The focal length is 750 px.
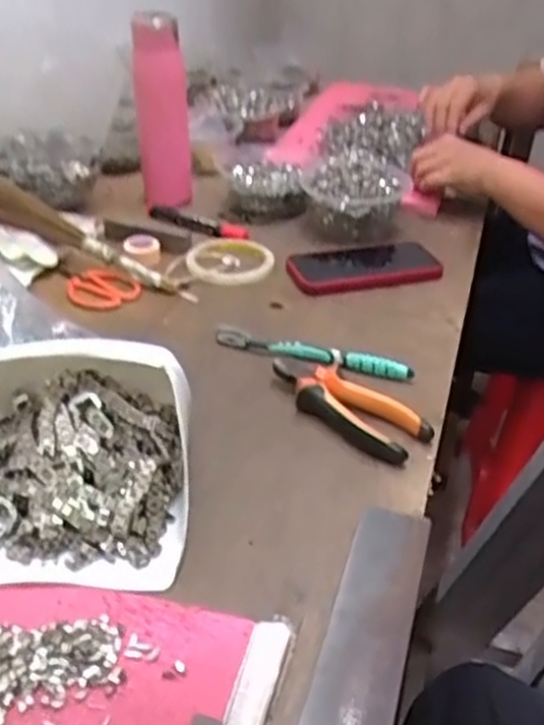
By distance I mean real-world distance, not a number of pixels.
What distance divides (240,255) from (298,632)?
1.697ft

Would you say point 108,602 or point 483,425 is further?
point 483,425

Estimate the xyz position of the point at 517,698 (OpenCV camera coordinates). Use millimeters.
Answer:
(189, 258, 555)

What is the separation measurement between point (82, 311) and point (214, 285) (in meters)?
0.14

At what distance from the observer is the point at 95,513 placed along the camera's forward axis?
491 millimetres

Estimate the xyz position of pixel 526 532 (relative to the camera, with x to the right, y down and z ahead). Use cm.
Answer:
(29.1, 19.4, 83.6)

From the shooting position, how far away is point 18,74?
89.1cm

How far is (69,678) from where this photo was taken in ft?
1.33

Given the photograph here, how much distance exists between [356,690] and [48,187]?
69.8 centimetres

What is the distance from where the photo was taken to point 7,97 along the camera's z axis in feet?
3.00

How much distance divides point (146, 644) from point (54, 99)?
2.271 feet

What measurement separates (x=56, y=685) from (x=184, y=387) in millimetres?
214

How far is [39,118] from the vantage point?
926 millimetres

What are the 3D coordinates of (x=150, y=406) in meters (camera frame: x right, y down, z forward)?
(-0.094, 0.035, 0.587)

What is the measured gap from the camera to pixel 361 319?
29.70 inches

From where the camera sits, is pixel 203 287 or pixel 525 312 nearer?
pixel 203 287

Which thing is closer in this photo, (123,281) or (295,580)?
(295,580)

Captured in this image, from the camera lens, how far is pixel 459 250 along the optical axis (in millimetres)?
916

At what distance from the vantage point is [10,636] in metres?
0.42

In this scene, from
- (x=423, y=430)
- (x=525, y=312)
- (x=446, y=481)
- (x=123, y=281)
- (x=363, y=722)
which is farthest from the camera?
(x=446, y=481)

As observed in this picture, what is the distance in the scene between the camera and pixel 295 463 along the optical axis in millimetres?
581

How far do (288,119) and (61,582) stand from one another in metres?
1.10

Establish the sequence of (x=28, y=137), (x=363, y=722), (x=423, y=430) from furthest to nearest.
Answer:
(x=28, y=137)
(x=423, y=430)
(x=363, y=722)
